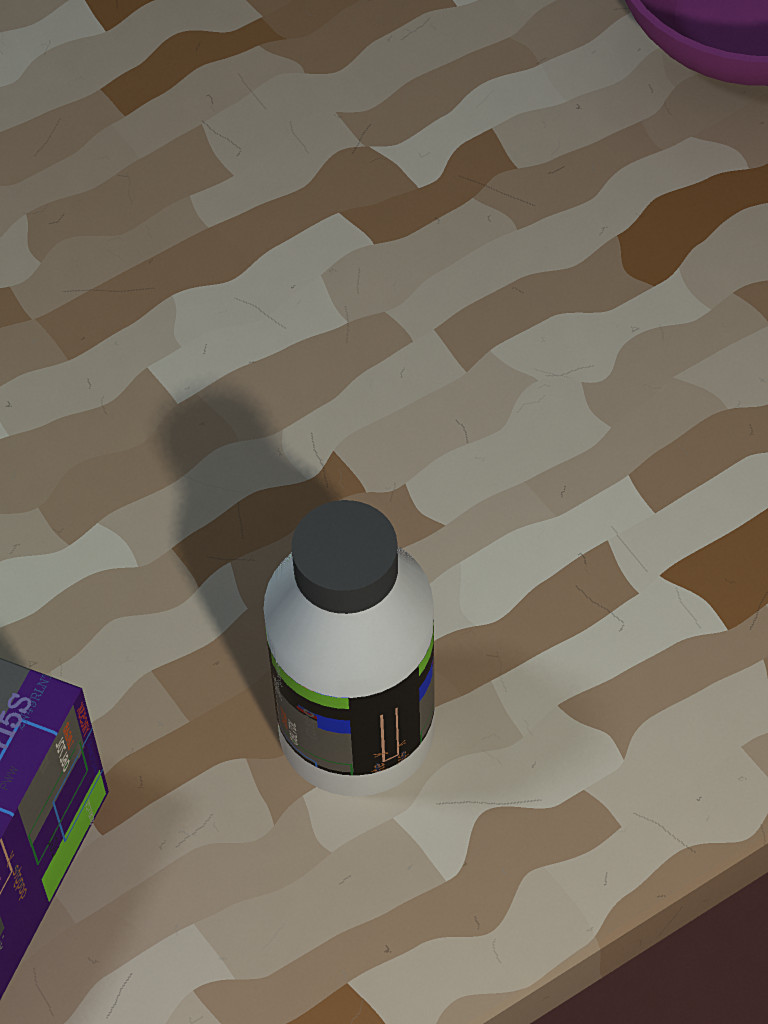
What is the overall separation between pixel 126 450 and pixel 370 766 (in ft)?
0.515

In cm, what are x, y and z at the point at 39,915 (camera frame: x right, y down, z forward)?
(-10.5, 12.3, 78.1)

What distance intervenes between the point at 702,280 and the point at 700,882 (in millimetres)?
231

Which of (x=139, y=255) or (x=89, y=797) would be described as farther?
(x=139, y=255)

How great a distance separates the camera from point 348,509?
2.398ft

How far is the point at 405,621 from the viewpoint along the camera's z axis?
74.0cm

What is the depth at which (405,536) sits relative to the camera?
2.808ft

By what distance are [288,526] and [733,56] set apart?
0.235 m

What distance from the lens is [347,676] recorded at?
74.0cm

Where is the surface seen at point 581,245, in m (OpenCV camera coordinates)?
(0.071, -0.096, 0.919)

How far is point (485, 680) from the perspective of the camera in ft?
2.712

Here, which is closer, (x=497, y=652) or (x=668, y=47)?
(x=497, y=652)

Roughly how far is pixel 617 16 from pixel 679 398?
0.177m

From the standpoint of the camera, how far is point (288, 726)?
78.7 cm

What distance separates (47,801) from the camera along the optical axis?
752 mm

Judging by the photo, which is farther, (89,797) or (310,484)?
(310,484)

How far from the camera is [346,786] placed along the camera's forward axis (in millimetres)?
800
